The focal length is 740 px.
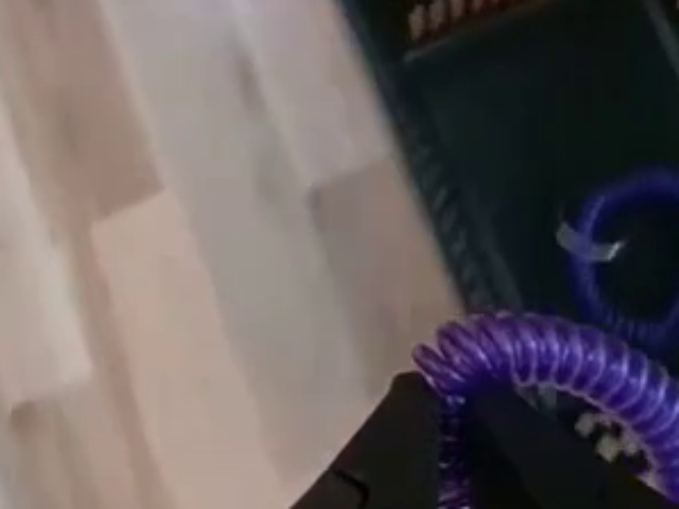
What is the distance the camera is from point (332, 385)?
0.793 feet

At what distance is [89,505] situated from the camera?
24.9 centimetres

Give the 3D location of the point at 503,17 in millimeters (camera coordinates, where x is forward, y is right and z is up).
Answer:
(241, 53, 77)

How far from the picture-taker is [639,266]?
225 mm

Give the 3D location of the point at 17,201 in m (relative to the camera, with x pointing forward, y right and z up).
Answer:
(0.264, -0.111, 0.018)

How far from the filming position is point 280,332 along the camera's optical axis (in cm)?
24.7

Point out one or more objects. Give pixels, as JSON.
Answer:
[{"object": "purple spring keychain", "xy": [568, 403]}, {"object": "coiled ring", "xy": [464, 373]}]

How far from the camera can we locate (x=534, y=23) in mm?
239

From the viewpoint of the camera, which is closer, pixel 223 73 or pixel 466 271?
pixel 466 271

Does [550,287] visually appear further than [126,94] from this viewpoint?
No

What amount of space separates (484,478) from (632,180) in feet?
0.548

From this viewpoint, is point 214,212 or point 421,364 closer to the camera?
point 421,364

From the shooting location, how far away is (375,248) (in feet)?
0.803

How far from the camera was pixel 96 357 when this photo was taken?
0.835 feet

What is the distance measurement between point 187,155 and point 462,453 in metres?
0.185

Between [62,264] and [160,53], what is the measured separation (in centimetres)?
8.0

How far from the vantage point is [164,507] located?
0.245 meters
